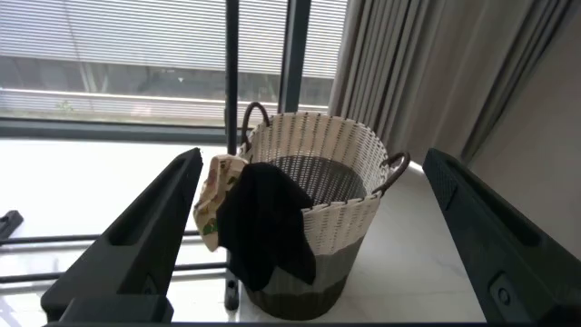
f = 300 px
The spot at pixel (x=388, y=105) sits 1.31 m from the camera.
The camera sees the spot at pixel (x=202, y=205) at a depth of 0.55 m.
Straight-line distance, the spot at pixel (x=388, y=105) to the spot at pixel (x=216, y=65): 0.83 m.
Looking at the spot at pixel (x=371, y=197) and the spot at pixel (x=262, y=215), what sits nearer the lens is the spot at pixel (x=262, y=215).
